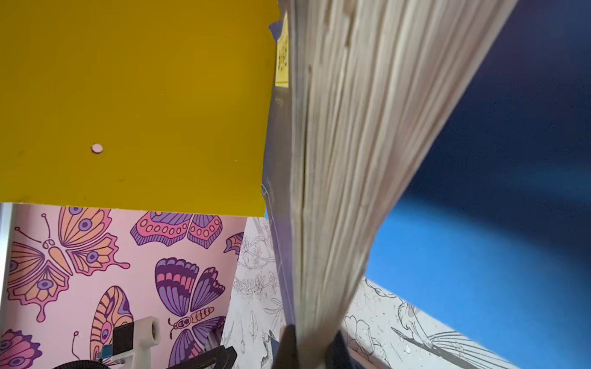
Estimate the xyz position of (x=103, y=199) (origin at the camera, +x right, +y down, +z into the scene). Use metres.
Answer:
(-0.127, 0.009, 0.200)

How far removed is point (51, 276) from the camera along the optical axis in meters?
0.54

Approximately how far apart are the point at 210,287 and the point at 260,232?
234mm

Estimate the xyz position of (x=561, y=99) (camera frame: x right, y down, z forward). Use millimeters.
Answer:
(91, -27, 93)

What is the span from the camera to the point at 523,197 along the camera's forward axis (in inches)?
3.93

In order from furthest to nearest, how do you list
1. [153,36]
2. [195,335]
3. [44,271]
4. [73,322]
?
[195,335] → [73,322] → [44,271] → [153,36]

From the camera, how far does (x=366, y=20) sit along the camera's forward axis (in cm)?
5.9

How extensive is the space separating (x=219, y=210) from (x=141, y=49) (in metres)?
0.12

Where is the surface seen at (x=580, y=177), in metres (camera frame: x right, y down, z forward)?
(0.092, -0.002, 0.088)

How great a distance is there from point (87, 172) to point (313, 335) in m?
0.18

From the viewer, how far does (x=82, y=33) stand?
0.18m

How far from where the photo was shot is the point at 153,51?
20.0 cm

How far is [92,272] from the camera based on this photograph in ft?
1.88

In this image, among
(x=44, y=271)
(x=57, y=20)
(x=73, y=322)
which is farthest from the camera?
(x=73, y=322)

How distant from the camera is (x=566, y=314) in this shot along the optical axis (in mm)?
88

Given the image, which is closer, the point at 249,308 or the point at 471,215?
the point at 471,215

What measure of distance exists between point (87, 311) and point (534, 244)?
28.28 inches

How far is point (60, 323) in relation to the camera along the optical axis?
56.9 cm

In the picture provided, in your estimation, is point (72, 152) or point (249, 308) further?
point (249, 308)

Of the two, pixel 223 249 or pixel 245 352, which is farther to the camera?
pixel 223 249

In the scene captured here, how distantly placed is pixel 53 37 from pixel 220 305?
66.7cm

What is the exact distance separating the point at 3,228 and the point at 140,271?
22.0cm

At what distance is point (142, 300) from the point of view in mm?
632
